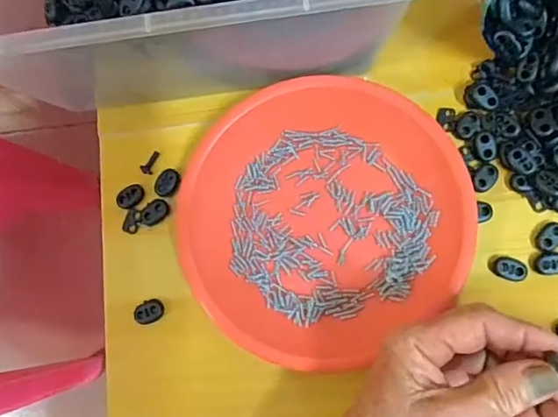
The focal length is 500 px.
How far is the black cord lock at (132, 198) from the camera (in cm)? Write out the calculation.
Edge pixels: (117, 205), (143, 187)
Real size ≈ 2.3 cm
Size in pixels = sqrt((143 - 117)^2 + (205 - 187)^2) = 32 px
Depth = focal length * real size / size in pixels = 500 * 2.3 / 32 = 35.9 cm
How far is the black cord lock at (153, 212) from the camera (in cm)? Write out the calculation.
Edge pixels: (140, 221), (168, 203)
Real size ≈ 2.5 cm
Size in pixels = sqrt((168 - 140)^2 + (221 - 203)^2) = 33 px
Depth = focal length * real size / size in pixels = 500 * 2.5 / 33 = 37.9 cm
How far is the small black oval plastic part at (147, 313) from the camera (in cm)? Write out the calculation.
Edge pixels: (133, 311), (164, 311)
Real size ≈ 2.2 cm
Size in pixels = 164 - 133 = 31 px
Depth = focal length * real size / size in pixels = 500 * 2.2 / 31 = 35.5 cm
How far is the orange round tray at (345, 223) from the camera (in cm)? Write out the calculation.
Edge pixels: (175, 223), (477, 223)
Real size ≈ 21.0 cm
Size in pixels = 477 - 175 = 302 px
Depth = focal length * real size / size in pixels = 500 * 21.0 / 302 = 34.8 cm
